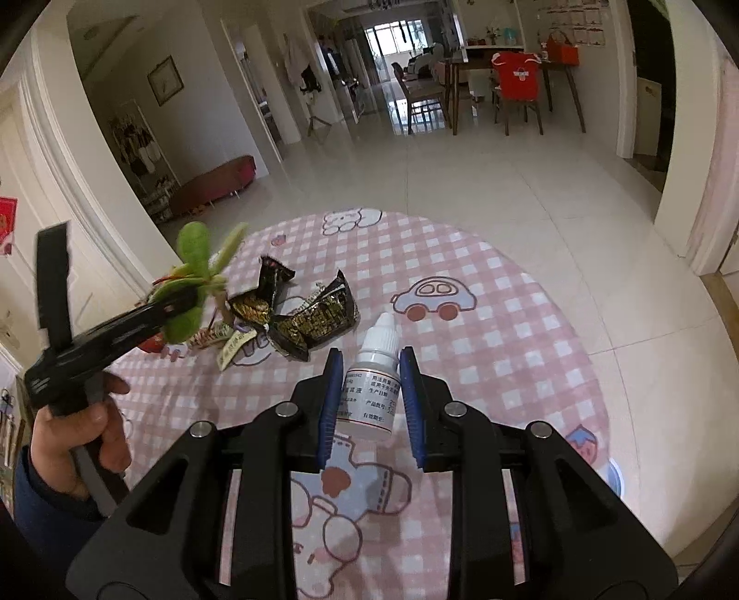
Between the spot at column 482, row 423 and the spot at column 142, row 281, what's closest to the camera?
[a] the spot at column 142, row 281 [b] the spot at column 482, row 423
[b]
Between the spot at column 577, row 103 and the spot at column 139, row 188, what's closest to the camera?
[a] the spot at column 577, row 103 [b] the spot at column 139, row 188
[a]
Between the spot at column 334, row 190 and the spot at column 248, row 370, what's closest to the camera?
[a] the spot at column 248, row 370 [b] the spot at column 334, row 190
[a]
Determine whether the spot at column 454, row 337 is located at a distance greater than 0.3 ft from the camera.
[a] No [b] Yes
[b]
If I drew a straight line from the spot at column 142, row 281 to the spot at column 482, row 423, how long would it be?
[a] 16 ft [b] 7 ft [c] 10 ft [d] 25 ft
[b]
Roughly how far is the spot at column 139, row 188 from the spot at column 577, row 103 in the actual scene?
[a] 7 ft [b] 4 ft [c] 11 ft [d] 18 ft
[d]
